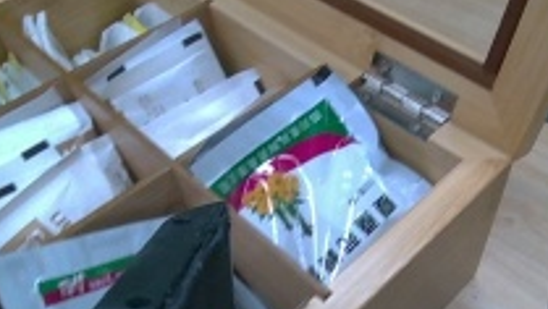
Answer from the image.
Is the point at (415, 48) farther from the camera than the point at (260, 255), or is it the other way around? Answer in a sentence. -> For the point at (415, 48) versus the point at (260, 255), the deeper object is the point at (415, 48).
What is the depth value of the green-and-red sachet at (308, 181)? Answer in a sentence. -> The estimated depth of the green-and-red sachet at (308, 181) from the camera is 8.1 inches.
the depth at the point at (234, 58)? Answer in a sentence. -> The point at (234, 58) sits 10.5 inches from the camera.
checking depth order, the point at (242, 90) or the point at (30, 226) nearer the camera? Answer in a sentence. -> Measured from the camera, the closer of the point at (242, 90) and the point at (30, 226) is the point at (30, 226).
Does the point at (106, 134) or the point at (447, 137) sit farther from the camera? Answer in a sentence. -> Of the two, the point at (106, 134) and the point at (447, 137), the farther is the point at (106, 134).
